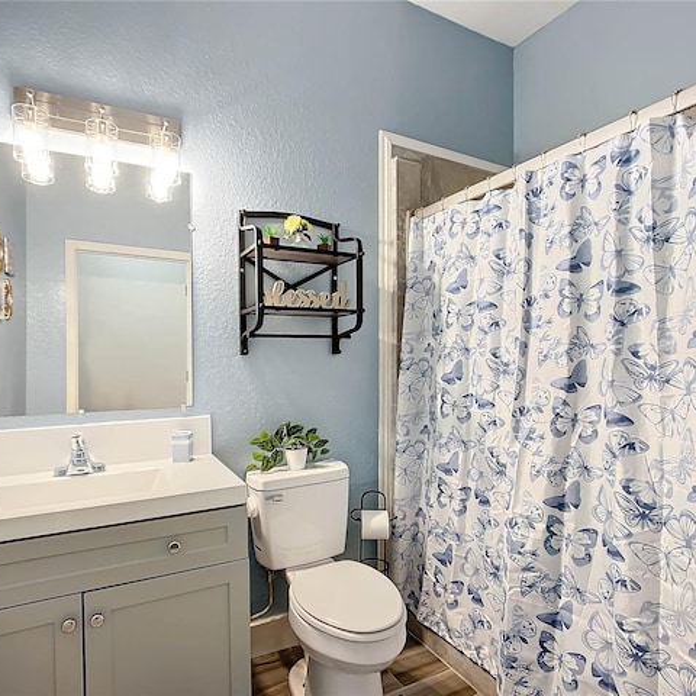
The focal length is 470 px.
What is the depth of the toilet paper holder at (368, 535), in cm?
220.3
